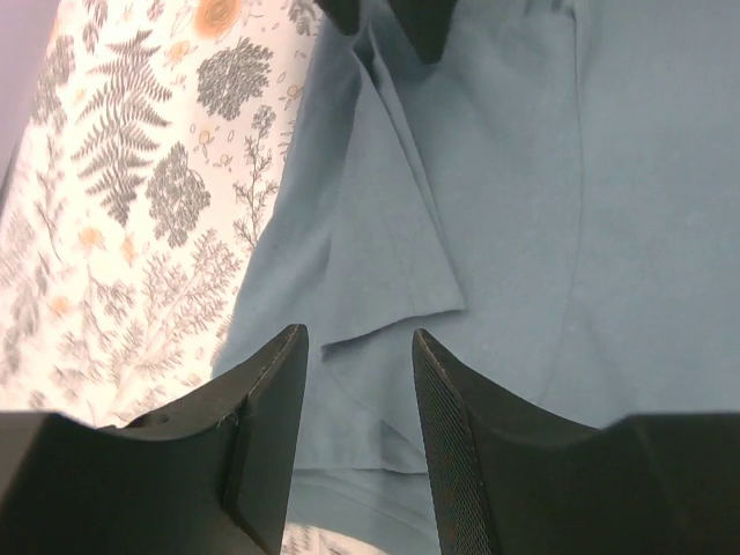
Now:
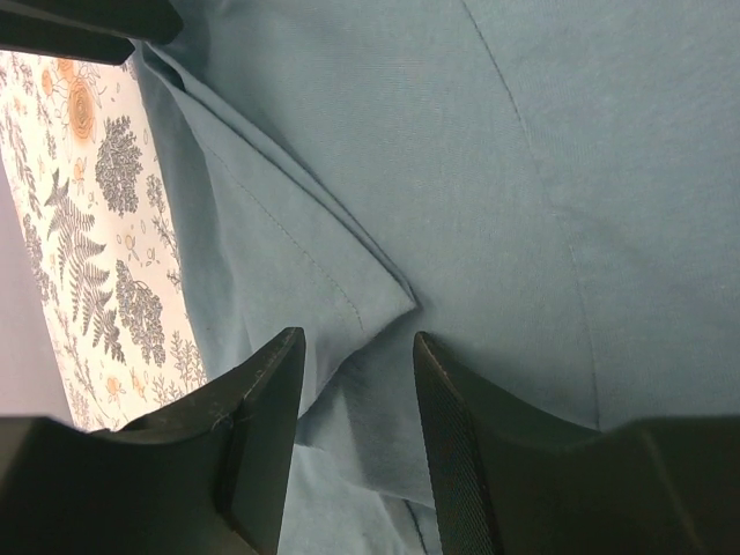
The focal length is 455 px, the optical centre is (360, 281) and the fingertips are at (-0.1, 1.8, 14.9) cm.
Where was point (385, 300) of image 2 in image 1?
[450, 293]
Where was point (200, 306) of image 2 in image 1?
[280, 228]
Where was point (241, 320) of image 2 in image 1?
[315, 256]
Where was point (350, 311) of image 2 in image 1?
[419, 291]
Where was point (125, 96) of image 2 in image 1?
[279, 36]
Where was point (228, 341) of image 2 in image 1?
[285, 263]
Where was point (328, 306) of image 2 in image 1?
[402, 280]
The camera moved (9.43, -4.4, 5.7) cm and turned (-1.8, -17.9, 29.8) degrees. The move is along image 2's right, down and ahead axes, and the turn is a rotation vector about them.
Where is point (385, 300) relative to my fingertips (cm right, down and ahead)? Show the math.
Same point in image 1: (450, 293)
Lens distortion: small
Without the rotation = (450, 293) rotated by (1.8, 17.9, -29.8) degrees = (595, 189)
Disparity in x = 595 - 385 = 210 px
Pixels from centre = 595 - 360 = 235 px
Depth = (focal length * move right - pixels from centre * move ahead) / disparity = (455 * 9.43 - 235 * 5.7) / 210 = (4290.65 - 1339.5) / 210 = 2951.15 / 210 = 14.1 cm
Right of the camera = (x - centre x) * depth / focal length = (385 - 360) * 14.1 / 455 = 0.8 cm
Down from the camera = (y - centre y) * depth / focal length = (300 - 281) * 14.1 / 455 = 0.6 cm
Offset = (right, down, depth) - fingertips = (0.8, 0.6, 14.1) - (-0.1, 1.8, 14.9) = (0.9, -1.2, -0.8) cm
If I closed now, would that point be between the fingertips? maybe
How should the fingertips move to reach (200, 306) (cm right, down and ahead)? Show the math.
Same point in image 1: (280, 228)
Lens distortion: small
Without the rotation = (280, 228) rotated by (1.8, 17.9, -29.8) degrees = (398, 225)
Disparity in x = 398 - 200 = 198 px
Pixels from centre = 398 - 360 = 38 px
Depth = (focal length * move right - pixels from centre * move ahead) / disparity = (455 * 9.43 - 38 * 5.7) / 198 = (4290.65 - 216.6) / 198 = 4074.05 / 198 = 20.6 cm
Right of the camera = (x - centre x) * depth / focal length = (200 - 360) * 20.6 / 455 = -7.2 cm
Down from the camera = (y - centre y) * depth / focal length = (306 - 281) * 20.6 / 455 = 1.1 cm
Offset = (right, down, depth) - fingertips = (-7.2, 1.1, 20.6) - (-0.1, 1.8, 14.9) = (-7.1, -0.7, 5.7) cm
If I closed now, would that point be between the fingertips? no
